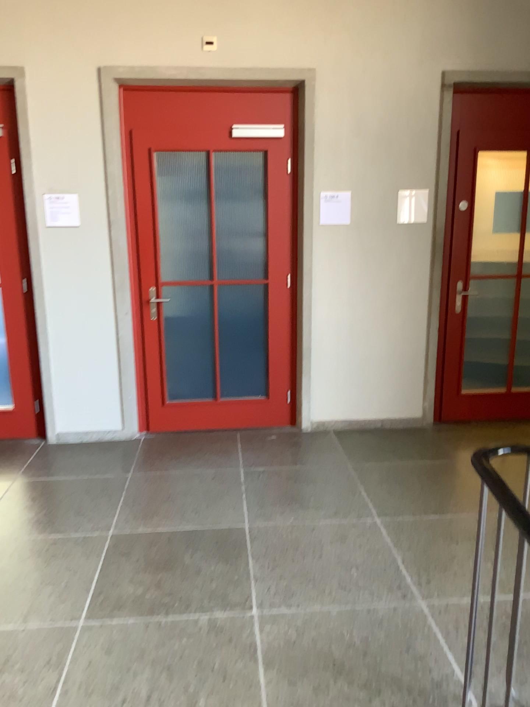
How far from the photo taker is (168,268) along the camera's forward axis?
4.10m

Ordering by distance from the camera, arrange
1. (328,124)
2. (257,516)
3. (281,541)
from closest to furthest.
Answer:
(281,541), (257,516), (328,124)

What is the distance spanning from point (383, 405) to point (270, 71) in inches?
96.5

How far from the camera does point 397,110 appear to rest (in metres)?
3.93

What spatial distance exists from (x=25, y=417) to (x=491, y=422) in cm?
347

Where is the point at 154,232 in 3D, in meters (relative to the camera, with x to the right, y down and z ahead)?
(-0.75, -0.78, 4.02)

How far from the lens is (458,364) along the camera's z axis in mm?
4488

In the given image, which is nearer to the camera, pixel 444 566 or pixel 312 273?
pixel 444 566

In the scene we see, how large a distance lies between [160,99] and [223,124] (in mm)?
439

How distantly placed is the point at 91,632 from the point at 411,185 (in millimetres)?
3298

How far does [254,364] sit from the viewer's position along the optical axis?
4.31 meters

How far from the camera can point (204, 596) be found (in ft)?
8.07

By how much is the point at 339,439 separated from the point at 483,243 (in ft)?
5.83

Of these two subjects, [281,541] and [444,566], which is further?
[281,541]

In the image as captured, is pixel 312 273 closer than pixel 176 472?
No

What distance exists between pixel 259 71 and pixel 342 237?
1199 mm

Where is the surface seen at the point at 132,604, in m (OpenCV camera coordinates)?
(-0.54, 1.06, 2.40)

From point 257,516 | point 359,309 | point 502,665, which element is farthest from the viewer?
point 359,309

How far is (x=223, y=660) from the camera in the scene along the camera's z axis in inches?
83.0

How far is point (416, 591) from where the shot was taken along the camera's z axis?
2.49m

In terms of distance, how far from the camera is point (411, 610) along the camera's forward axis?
237 cm

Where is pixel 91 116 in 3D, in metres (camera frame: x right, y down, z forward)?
(-1.11, -1.47, 3.75)

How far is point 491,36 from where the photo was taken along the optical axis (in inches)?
153
